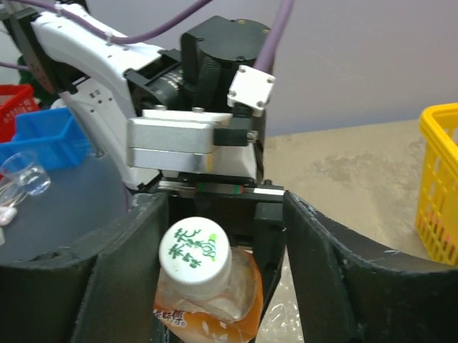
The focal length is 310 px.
### To slide the yellow basket at [443, 210] to the nearest side edge of the photo, which way should it move, right or left?
Right.

### If you cut the picture in two and binned the half with the part of the yellow basket at [443, 210], which half, right or left, did you bin?
Right.

